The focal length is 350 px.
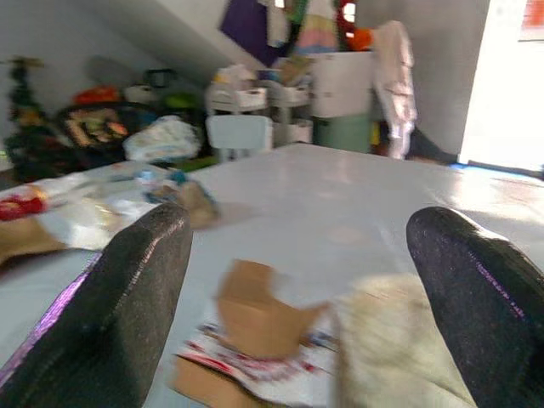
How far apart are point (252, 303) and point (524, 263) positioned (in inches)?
10.62

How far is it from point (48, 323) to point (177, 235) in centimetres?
3.4

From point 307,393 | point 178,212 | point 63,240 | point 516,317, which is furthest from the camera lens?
point 63,240

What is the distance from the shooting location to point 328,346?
0.907ft

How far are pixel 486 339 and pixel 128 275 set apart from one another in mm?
71

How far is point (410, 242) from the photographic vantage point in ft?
0.347

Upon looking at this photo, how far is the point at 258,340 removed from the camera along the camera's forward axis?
27.8cm

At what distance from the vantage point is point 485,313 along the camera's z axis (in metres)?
0.068

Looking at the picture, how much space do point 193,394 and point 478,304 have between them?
22.5 cm

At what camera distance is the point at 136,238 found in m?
0.073

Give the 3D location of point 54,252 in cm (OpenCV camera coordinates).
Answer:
(-27.1, 7.1, 42.4)

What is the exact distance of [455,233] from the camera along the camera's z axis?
0.081m

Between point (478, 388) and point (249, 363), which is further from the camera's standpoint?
point (249, 363)

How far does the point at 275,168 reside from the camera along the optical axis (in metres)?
0.847

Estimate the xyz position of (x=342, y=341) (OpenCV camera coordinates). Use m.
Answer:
(0.056, 0.120, 0.283)

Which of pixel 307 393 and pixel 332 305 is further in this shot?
pixel 332 305

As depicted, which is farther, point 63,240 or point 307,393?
point 63,240

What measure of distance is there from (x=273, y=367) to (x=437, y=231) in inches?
8.21

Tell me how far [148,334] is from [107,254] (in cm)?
1.8

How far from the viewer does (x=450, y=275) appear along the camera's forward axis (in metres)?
0.081

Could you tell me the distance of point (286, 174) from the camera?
0.817 metres

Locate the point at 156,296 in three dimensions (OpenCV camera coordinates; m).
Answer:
(-0.025, 0.021, 0.072)

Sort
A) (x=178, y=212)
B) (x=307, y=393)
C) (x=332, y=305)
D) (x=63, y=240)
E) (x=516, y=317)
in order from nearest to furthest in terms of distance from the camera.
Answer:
(x=516, y=317), (x=178, y=212), (x=307, y=393), (x=332, y=305), (x=63, y=240)
